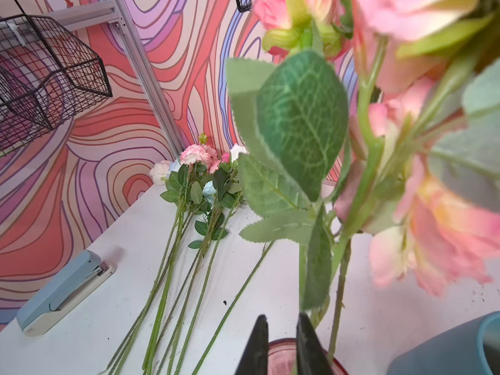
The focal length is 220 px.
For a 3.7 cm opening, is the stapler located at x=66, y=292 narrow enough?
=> No
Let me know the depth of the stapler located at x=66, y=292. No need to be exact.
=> It's about 42 cm away.
